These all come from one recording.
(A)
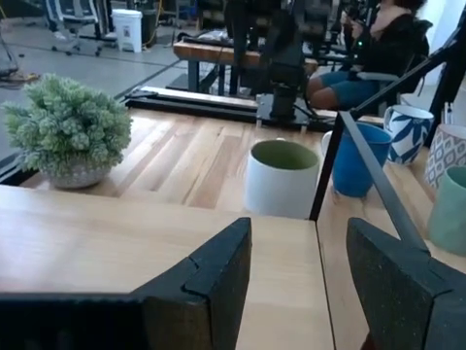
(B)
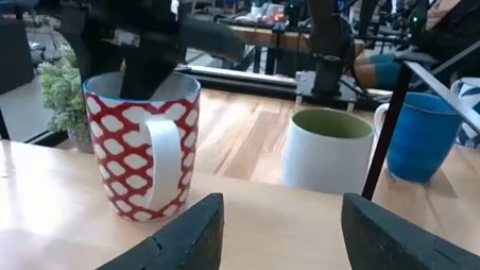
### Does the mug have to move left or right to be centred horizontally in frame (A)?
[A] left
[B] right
[A]

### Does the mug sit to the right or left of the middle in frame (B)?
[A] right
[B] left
[B]

